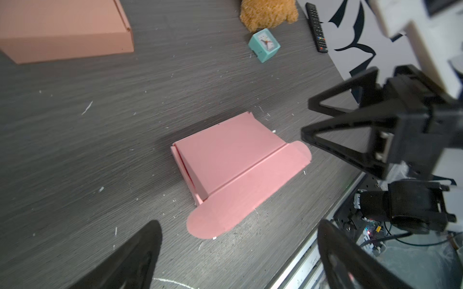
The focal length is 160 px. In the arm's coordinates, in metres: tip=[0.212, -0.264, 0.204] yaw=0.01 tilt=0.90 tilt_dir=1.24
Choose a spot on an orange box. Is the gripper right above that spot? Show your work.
Orange box: at (47, 29)
Spot straight below the gripper: (203, 219)
Gap right in the picture ≈ -0.213 m
Gap up in the picture ≈ 0.218 m
Picture right, in the arm's axes = (cos(yaw), sin(yaw)) = (cos(0.01), sin(0.01)) = (1.000, 0.010)
Picture up, in the arm's axes = (-sin(yaw), cos(yaw)) = (-0.010, 1.000)
Move = gap right * picture right + gap up * picture up = -0.213 * (1.000, 0.010) + 0.218 * (-0.010, 1.000) = (-0.215, 0.216) m
Target = tip + move = (0.212, -0.264) + (-0.215, 0.216) = (-0.003, -0.048) m
Distance to move = sqrt((-0.215)^2 + 0.216^2) = 0.305 m
Lined up (within 0.02 m)? 0.305 >= 0.02, so no
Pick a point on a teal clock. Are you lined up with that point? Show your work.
Teal clock: at (264, 44)
Spot straight below the gripper: (203, 219)
Gap right in the picture ≈ 0.138 m
Gap up in the picture ≈ 0.357 m
Picture right, in the arm's axes = (cos(yaw), sin(yaw)) = (cos(0.01), sin(0.01)) = (1.000, 0.010)
Picture up, in the arm's axes = (-sin(yaw), cos(yaw)) = (-0.010, 1.000)
Move = gap right * picture right + gap up * picture up = 0.138 * (1.000, 0.010) + 0.357 * (-0.010, 1.000) = (0.134, 0.358) m
Target = tip + move = (0.212, -0.264) + (0.134, 0.358) = (0.346, 0.094) m
Distance to move = sqrt(0.134^2 + 0.358^2) = 0.382 m
Lined up (within 0.02 m)? 0.382 >= 0.02, so no
